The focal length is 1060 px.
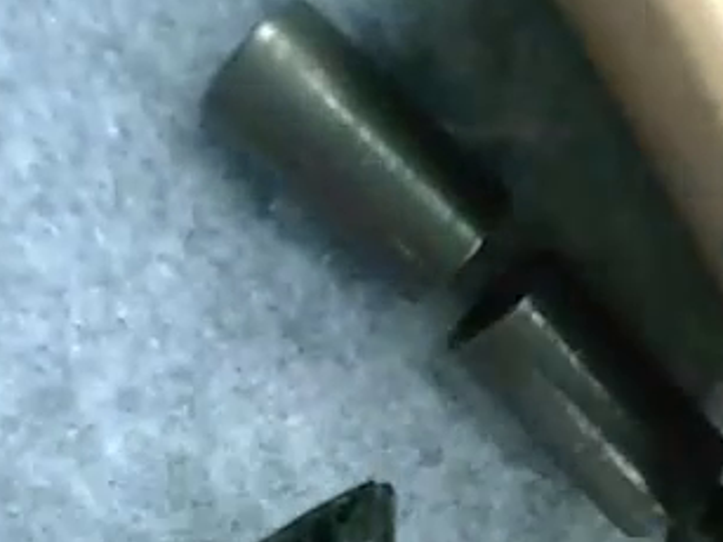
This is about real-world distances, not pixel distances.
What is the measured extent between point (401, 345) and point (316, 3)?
0.139ft

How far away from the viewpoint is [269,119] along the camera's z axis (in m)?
0.115

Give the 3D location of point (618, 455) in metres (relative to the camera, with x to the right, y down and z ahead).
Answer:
(0.030, 0.022, 0.121)

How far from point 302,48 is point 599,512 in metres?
0.071

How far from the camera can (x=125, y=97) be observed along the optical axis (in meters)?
0.130

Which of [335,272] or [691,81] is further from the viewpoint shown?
[335,272]

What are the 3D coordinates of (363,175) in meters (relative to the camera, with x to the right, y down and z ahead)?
(0.000, -0.010, 0.115)

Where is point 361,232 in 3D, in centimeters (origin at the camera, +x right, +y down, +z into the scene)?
(0.0, -0.4, 11.8)

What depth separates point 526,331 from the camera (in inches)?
4.64

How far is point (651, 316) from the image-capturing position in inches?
5.19

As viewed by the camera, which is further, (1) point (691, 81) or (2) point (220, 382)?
(2) point (220, 382)

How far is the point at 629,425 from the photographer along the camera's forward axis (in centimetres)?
12.0

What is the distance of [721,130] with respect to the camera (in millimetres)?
80

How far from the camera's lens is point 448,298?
0.133 meters

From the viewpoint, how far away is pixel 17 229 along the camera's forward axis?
133 millimetres

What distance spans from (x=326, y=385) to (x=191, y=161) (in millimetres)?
32

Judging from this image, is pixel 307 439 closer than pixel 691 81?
No

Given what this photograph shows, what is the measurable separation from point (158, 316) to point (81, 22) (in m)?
0.036

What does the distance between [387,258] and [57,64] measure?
0.148 feet

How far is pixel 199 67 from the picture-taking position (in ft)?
0.424

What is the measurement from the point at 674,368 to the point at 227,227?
0.059 meters
